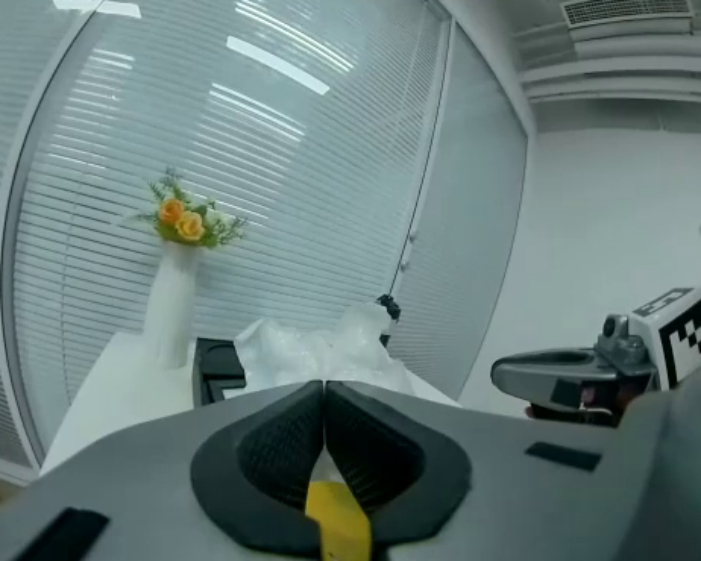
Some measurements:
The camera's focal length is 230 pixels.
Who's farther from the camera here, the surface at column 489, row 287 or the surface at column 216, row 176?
surface at column 489, row 287
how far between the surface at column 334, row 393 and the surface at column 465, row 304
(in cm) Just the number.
123.0
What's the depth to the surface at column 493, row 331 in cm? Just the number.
143.9
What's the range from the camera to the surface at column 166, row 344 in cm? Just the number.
31.6
